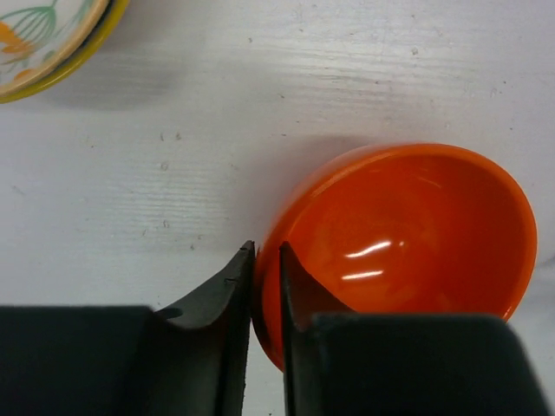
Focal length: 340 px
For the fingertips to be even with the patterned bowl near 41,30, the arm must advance 50 millimetres.
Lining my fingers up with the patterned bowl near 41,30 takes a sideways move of 80 millimetres to the left.
